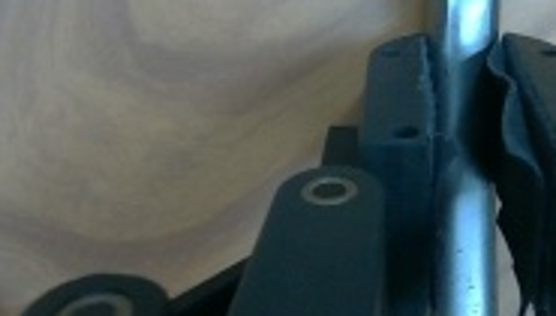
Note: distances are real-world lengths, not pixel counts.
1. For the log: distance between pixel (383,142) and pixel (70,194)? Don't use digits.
five centimetres
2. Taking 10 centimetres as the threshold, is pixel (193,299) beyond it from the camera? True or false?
false
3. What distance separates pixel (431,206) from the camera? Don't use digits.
eight centimetres
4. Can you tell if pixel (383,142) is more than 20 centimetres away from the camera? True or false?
false
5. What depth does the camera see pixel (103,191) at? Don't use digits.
ten centimetres
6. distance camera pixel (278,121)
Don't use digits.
ten centimetres
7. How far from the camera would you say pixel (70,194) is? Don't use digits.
ten centimetres
